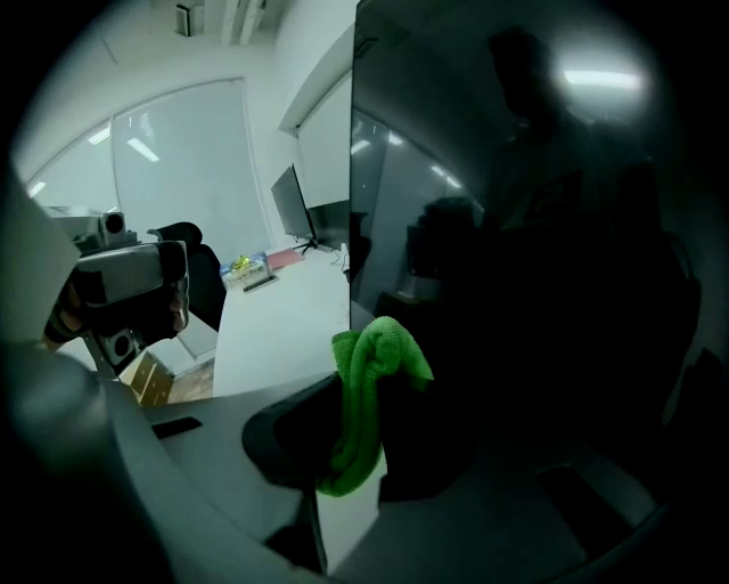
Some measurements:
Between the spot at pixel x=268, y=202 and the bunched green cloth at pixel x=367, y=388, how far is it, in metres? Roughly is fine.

Estimated: 1.63 m.

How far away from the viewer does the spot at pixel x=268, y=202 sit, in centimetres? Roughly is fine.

Somewhere near 127 cm.

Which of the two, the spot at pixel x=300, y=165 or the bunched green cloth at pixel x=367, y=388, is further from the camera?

The spot at pixel x=300, y=165.

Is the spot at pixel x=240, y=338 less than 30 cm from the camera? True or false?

false

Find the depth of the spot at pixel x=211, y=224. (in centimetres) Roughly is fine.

I'd say 107 cm.

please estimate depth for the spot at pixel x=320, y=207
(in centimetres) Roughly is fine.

About 89 cm from the camera.

